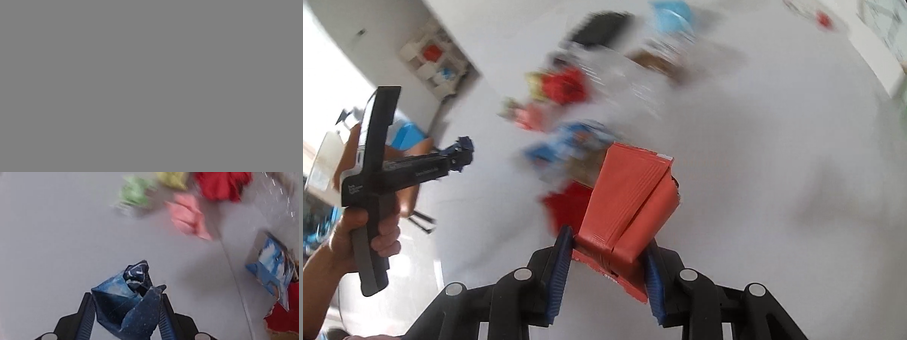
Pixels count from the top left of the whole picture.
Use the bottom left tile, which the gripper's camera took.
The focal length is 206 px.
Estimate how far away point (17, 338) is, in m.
0.159
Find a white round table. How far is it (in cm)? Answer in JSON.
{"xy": [61, 201], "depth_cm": 21.2}
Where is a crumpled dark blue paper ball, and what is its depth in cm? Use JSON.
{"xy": [128, 302], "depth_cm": 10.2}
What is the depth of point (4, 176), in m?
0.222
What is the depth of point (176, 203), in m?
0.201
